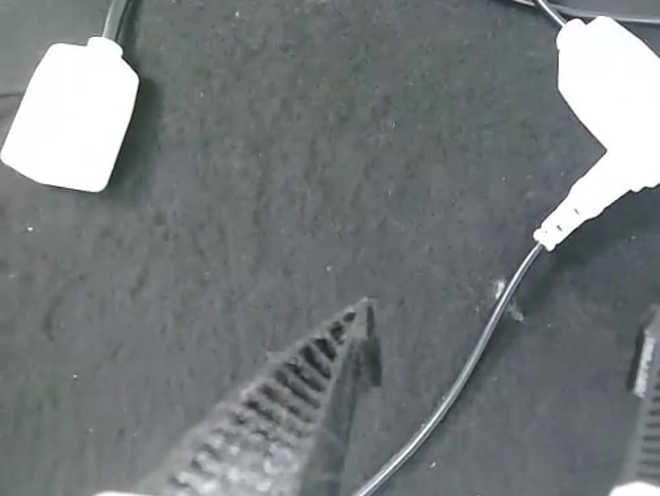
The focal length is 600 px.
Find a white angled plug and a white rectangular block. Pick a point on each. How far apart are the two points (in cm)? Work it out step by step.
White angled plug: pixel (631, 111), depth: about 18.2 cm
White rectangular block: pixel (70, 111), depth: about 21.4 cm
Offset in the image plane: about 18.9 cm
Depth offset = 21.4 - 18.2 = 3.2 cm
Total distance = sqrt(offset in the image plane^2 + depth offset^2) = sqrt(18.9^2 + 3.2^2) = 19.2 cm
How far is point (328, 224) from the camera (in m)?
0.208
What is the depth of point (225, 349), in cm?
20.2
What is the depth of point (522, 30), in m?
0.215
